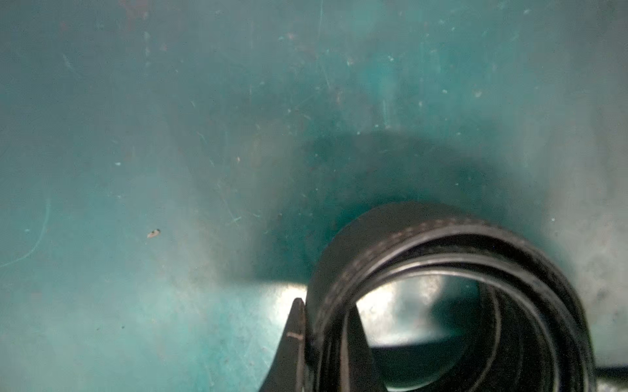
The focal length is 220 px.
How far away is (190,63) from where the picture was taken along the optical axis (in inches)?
3.62

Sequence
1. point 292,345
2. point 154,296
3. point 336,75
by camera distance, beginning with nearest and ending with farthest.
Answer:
point 292,345
point 336,75
point 154,296

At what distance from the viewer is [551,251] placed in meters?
0.100

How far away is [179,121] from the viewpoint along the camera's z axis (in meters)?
0.096

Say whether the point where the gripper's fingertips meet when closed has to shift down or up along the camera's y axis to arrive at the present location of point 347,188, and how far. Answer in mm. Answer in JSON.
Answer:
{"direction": "up", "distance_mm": 52}

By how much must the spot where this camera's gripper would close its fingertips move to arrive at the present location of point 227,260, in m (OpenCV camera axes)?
(-0.041, -0.019, 0.012)

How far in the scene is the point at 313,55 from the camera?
0.294 ft

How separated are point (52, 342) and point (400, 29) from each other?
0.226m

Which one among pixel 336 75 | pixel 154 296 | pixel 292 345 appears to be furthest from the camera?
pixel 154 296

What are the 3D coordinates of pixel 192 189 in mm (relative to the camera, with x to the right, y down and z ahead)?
(-55, -1, 101)

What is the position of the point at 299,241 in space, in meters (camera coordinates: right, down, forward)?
(-0.006, 0.022, 0.104)

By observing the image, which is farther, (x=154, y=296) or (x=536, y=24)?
(x=154, y=296)

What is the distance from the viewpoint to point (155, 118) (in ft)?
0.316

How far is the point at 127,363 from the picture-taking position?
120 mm

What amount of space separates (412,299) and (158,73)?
0.150 meters

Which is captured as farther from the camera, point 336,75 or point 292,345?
point 336,75

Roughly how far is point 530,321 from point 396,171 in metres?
0.079

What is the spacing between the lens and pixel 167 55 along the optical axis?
0.301 feet

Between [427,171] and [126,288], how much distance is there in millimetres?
156

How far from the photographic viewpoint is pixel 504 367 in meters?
0.105

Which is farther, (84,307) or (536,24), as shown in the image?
(84,307)

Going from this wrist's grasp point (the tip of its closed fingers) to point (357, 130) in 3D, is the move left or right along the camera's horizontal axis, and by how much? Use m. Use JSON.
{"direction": "right", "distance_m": 0.019}

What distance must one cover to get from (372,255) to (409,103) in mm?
61

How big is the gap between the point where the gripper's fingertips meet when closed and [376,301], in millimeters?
35

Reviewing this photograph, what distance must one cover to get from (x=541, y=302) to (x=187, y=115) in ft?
0.518

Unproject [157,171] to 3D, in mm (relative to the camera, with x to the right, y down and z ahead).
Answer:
(-71, -9, 101)

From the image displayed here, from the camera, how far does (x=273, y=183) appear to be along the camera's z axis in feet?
0.327
